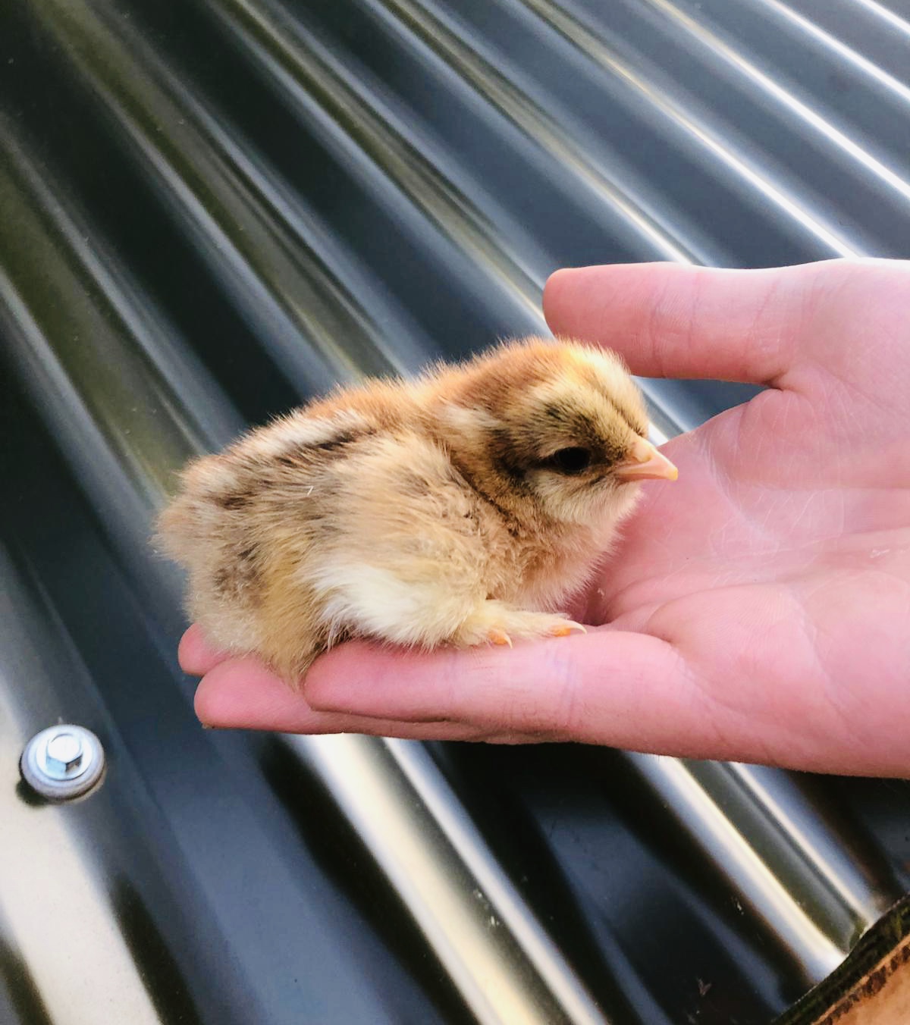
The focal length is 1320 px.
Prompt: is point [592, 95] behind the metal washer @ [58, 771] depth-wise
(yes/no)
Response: Yes

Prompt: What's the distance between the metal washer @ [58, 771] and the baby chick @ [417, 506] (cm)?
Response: Approx. 7.9 cm

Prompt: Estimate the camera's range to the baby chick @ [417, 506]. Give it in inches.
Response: Approx. 8.8 in

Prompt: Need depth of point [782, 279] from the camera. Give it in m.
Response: Approx. 0.259 m

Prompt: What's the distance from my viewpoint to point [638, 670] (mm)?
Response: Approx. 222 mm

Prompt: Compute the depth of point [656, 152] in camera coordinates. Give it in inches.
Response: Approx. 12.3 in

